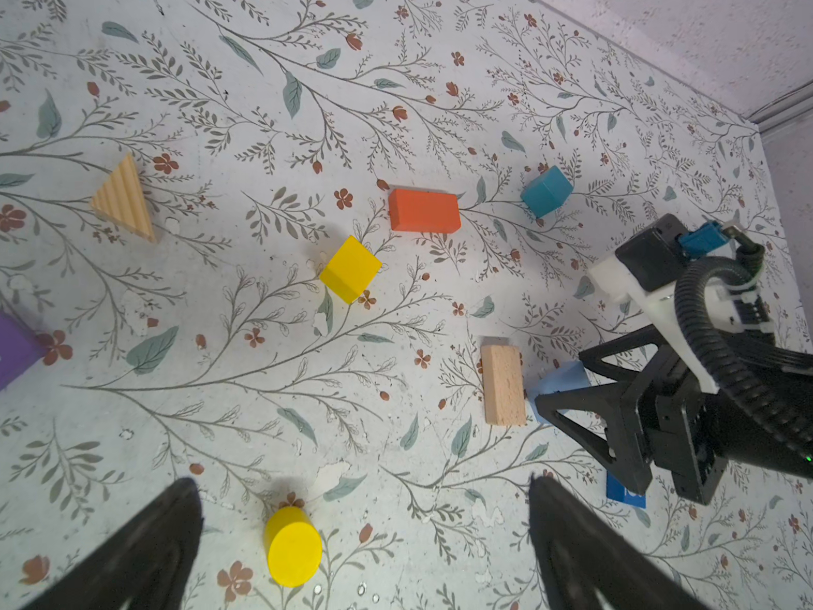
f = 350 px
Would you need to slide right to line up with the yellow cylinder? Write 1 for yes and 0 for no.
0
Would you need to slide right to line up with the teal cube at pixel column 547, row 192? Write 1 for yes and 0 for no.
1
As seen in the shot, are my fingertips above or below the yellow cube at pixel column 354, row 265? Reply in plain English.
The fingertips appear below the yellow cube at pixel column 354, row 265 in the shot.
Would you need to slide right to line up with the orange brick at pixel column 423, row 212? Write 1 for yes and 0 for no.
1
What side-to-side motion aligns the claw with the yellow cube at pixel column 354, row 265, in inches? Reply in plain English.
My estimate is 0.3 inches to the left.
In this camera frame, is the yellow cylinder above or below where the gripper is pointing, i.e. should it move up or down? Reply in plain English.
Head down to aim at the yellow cylinder.
